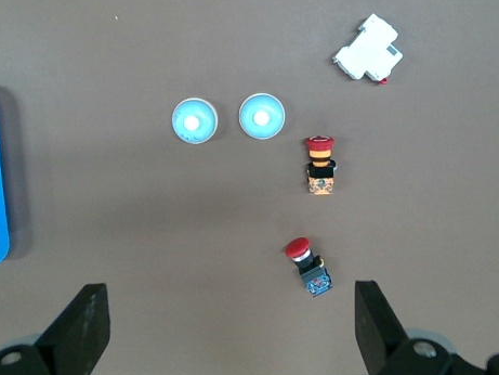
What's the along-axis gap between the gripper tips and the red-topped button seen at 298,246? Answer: 41.5 cm.
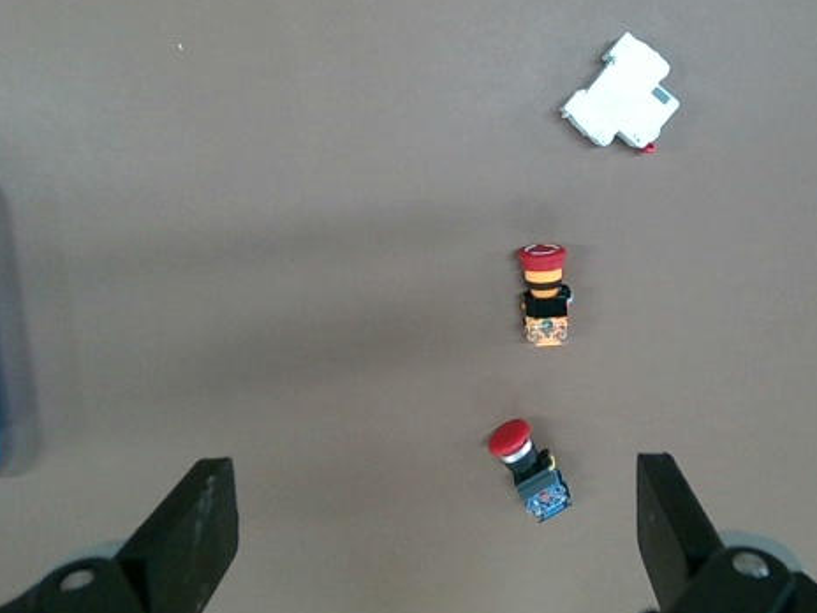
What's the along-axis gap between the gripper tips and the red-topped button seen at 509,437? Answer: 37.5 cm.
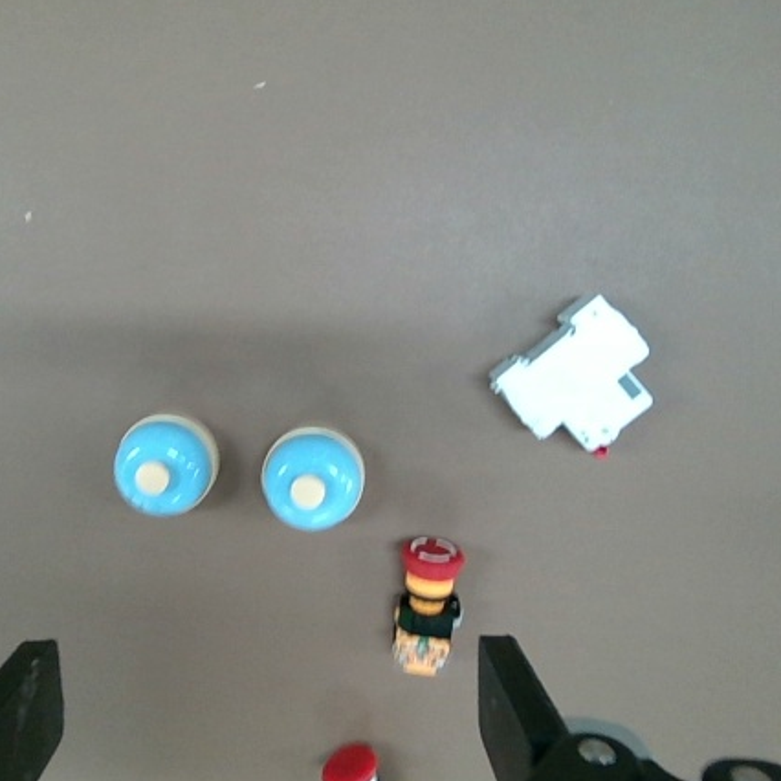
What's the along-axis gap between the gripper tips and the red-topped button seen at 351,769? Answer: 26.7 cm.
